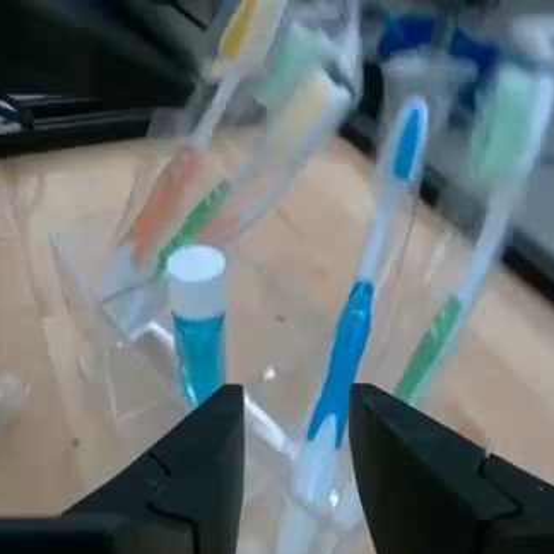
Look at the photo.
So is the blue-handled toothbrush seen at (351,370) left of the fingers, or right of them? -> right
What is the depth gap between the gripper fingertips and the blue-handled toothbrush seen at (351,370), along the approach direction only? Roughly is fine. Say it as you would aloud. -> eight centimetres
